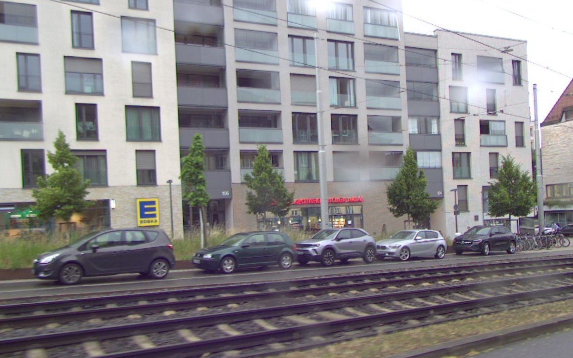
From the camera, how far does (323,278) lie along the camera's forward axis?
12.6 m

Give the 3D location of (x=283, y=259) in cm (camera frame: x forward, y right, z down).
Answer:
(1786, -12, 298)

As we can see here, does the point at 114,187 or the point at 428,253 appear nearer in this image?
the point at 428,253

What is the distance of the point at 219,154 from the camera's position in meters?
35.9

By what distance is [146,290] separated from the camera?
9.88 metres

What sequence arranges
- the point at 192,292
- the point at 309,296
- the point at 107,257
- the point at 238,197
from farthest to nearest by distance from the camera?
the point at 238,197 → the point at 107,257 → the point at 192,292 → the point at 309,296

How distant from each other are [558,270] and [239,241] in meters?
10.1

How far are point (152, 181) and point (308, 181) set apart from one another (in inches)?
469

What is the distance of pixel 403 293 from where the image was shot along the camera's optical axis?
9655 millimetres

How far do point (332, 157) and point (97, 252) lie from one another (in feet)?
86.1

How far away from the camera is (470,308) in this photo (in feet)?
27.3

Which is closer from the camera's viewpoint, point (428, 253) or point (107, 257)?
point (107, 257)

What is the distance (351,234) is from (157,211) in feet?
53.0

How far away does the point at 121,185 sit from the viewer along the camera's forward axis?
101ft

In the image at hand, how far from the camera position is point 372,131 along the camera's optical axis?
3928 centimetres

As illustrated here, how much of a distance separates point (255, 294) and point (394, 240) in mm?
13672

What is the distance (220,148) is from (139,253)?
21.7m

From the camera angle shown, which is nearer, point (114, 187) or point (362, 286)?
point (362, 286)

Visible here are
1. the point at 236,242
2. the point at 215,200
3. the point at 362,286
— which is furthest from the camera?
the point at 215,200

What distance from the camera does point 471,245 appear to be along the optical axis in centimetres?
2610

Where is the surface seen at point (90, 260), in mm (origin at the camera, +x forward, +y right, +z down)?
(13616, -5819, 2332)

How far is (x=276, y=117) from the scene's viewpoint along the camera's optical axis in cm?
3652

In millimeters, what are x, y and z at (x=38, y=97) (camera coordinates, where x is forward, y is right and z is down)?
(29178, -15460, -4842)
